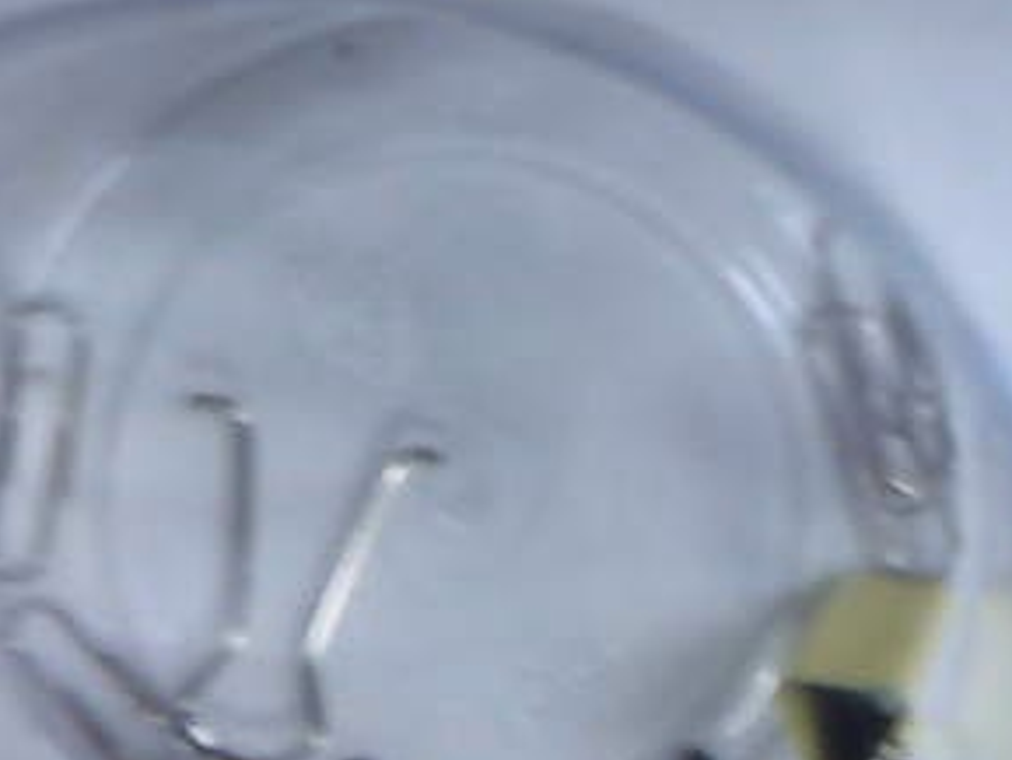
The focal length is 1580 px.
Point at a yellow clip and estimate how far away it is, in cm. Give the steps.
Pixel: (866, 642)
Opposite edges: (784, 690), (909, 722)
Size in the image = sqrt((909 - 784)^2 + (722 - 690)^2) = 129 px
Real size ≈ 1.1 cm
Distance from the camera = focal length * real size / size in the image = 1580 * 1.1 / 129 = 13.5 cm
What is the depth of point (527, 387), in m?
0.16
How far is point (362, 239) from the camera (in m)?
0.16
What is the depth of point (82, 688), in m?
0.16
